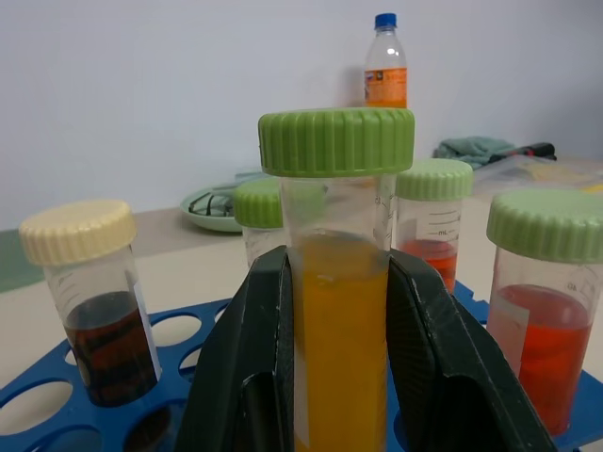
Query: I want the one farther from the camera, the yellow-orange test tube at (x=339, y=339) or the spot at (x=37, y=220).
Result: The spot at (x=37, y=220).
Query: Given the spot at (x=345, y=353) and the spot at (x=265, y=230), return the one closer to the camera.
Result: The spot at (x=345, y=353) is the nearer one.
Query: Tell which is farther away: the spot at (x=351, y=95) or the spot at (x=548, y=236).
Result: The spot at (x=351, y=95).
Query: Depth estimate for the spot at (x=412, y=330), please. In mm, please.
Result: Approximately 69 mm.
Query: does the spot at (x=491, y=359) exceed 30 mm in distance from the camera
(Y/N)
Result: Y
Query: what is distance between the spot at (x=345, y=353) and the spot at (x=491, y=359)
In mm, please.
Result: roughly 34 mm
